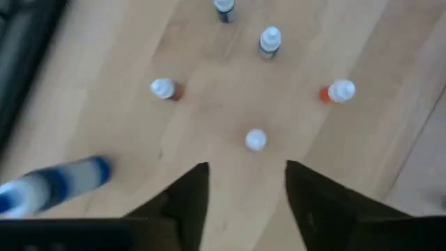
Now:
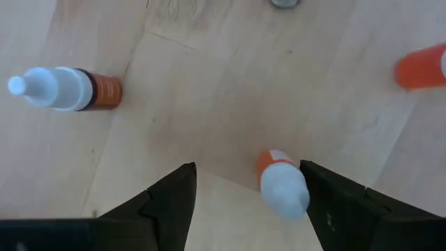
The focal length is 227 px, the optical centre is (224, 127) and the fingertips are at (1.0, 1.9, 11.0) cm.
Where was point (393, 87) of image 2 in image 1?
[317, 102]
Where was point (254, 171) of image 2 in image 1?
[243, 137]
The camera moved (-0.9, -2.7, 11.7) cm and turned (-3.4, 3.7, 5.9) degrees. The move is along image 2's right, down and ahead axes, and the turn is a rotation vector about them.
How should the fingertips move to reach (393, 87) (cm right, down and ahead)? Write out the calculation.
Match in image 1: (317, 102)
Lens distortion: small
With the camera's turn undone = (317, 102) rotated by (3.4, -3.7, -5.9) degrees = (297, 80)
Parallax in x = 297 − 393 = -96 px
Pixels from centre = 297 − 224 = 73 px
Depth = (focal length × move right − pixels from centre × move ahead) ÷ parallax = (227 × (-0.9) − 73 × 11.7) ÷ (-96) = (-204.3 − 854.1) ÷ (-96) = -1058.4 ÷ (-96) = 11.0 cm
Right of the camera = (x − centre x) × depth ÷ focal length = (393 − 224) × 11.0 ÷ 227 = 8.2 cm
Down from the camera = (y − centre y) × depth ÷ focal length = (87 − 127) × 11.0 ÷ 227 = -1.9 cm
From the fingertips = (right, down, depth) − fingertips = (8.2, -1.9, 11.0) − (1.0, 1.9, 11.0) = (7.2, -3.8, 0.0) cm
Would the fingertips close on that exact spot? no
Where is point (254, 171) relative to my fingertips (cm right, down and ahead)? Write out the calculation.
Match in image 1: (243, 137)
Lens distortion: small
With the camera's turn undone = (243, 137) rotated by (3.4, -3.7, -5.9) degrees = (229, 122)
Parallax in y = 122 − 171 = -49 px
Pixels from centre = 122 − 127 = -5 px
Depth = (focal length × move down − pixels from centre × move ahead) ÷ parallax = (227 × (-2.7) − (-5) × 11.7) ÷ (-49) = (-612.9 − (-58.5)) ÷ (-49) = -554.4 ÷ (-49) = 11.3 cm
Right of the camera = (x − centre x) × depth ÷ focal length = (254 − 224) × 11.3 ÷ 227 = 1.5 cm
Down from the camera = (y − centre y) × depth ÷ focal length = (171 − 127) × 11.3 ÷ 227 = 2.2 cm
From the fingertips = (right, down, depth) − fingertips = (1.5, 2.2, 11.3) − (1.0, 1.9, 11.0) = (0.5, 0.3, 0.3) cm
Would the fingertips close on that exact spot? yes
